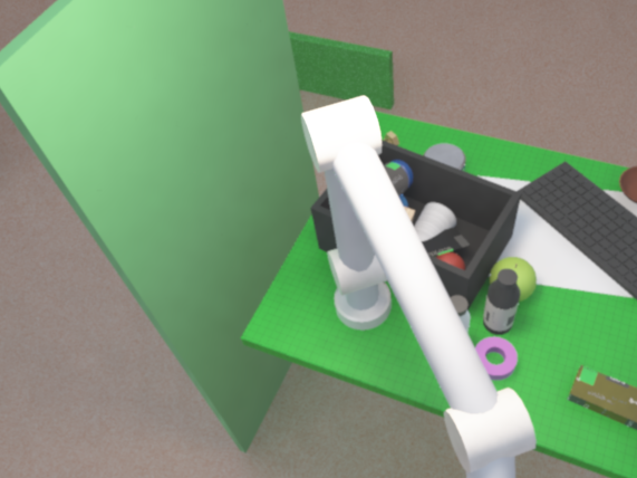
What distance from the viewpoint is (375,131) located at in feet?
2.427

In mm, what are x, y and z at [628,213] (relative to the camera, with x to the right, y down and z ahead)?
(567, -46, 1115)

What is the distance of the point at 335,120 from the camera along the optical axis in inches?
29.00

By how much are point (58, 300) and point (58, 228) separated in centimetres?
33.3

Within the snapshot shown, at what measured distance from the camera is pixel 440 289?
2.349 feet

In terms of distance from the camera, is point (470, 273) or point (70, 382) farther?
point (70, 382)

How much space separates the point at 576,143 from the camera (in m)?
2.323

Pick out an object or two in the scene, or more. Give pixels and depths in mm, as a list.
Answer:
- keyboard (604, 230): 1100 mm

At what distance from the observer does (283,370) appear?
187.0 cm

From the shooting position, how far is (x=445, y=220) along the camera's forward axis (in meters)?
1.106

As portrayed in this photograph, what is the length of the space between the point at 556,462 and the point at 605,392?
841mm

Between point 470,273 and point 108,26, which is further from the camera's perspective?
point 470,273

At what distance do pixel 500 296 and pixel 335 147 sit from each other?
382 millimetres

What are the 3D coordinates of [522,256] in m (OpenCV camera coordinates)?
(0.369, 0.031, 1.109)

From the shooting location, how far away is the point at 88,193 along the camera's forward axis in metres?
0.918

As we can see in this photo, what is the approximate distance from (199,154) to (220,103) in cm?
10.5

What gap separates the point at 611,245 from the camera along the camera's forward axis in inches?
42.64
